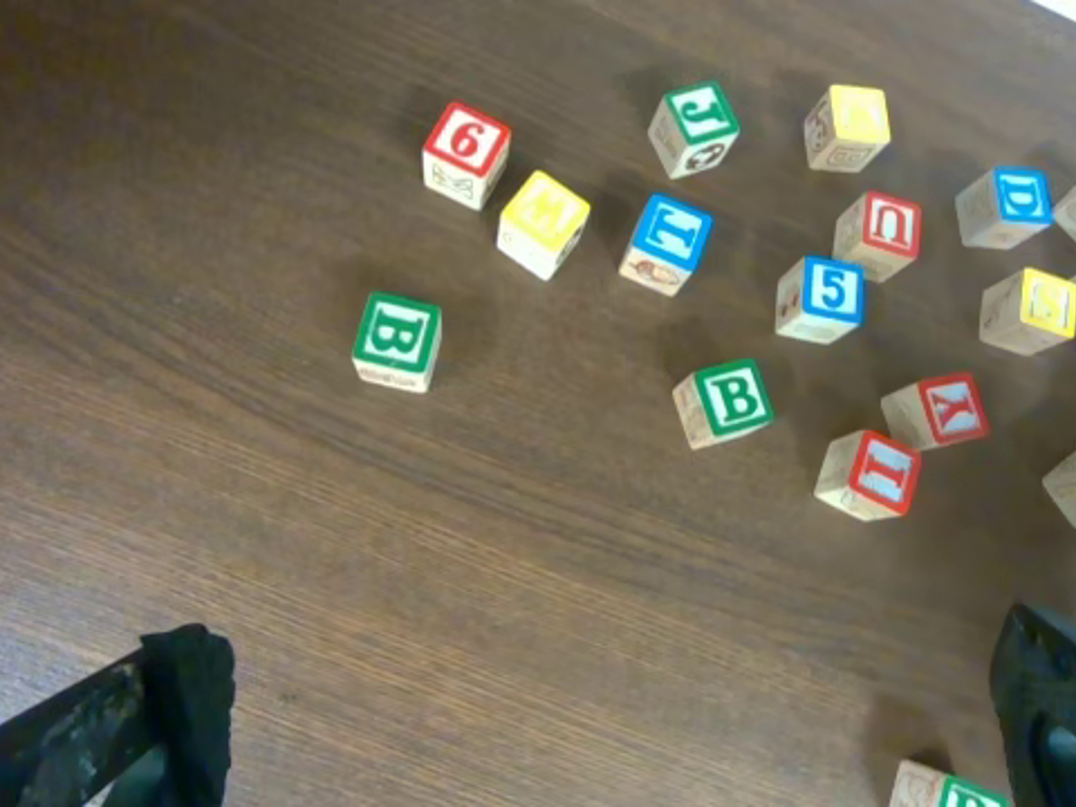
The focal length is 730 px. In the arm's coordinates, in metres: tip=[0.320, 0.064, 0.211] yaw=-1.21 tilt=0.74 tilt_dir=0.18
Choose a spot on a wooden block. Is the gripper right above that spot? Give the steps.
Wooden block: pixel (1030, 301)
Where the gripper would land: (498, 623)
Error right in the picture: about 0.253 m
Error up in the picture: about 0.155 m
Picture right, in the arm's axes = (cos(yaw), sin(yaw)) = (cos(-1.21), sin(-1.21)) = (0.353, -0.936)
Picture up, in the arm's axes = (-sin(yaw), cos(yaw)) = (0.936, 0.353)
Move = error right * picture right + error up * picture up = 0.253 * (0.353, -0.936) + 0.155 * (0.936, 0.353) = (0.234, -0.182) m
New position = tip + move = (0.320, 0.064) + (0.234, -0.182) = (0.554, -0.118) m
Distance to move = sqrt(0.234^2 + (-0.182)^2) = 0.296 m
Lined up (within 0.02 m)? 0.296 >= 0.02, so no
